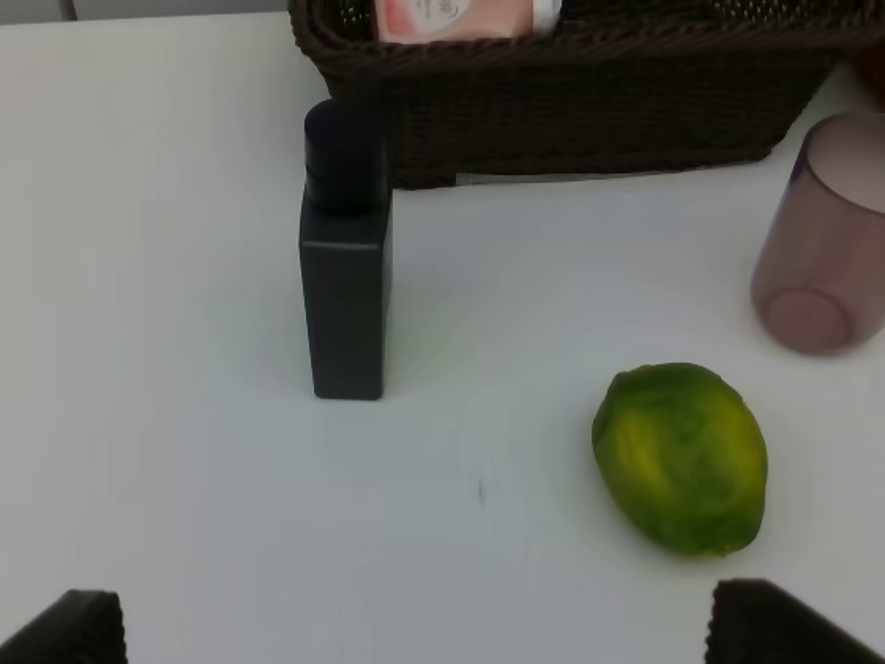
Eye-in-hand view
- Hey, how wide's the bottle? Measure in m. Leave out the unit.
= 0.035
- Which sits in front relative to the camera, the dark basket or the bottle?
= bottle
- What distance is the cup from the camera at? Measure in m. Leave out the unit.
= 0.417
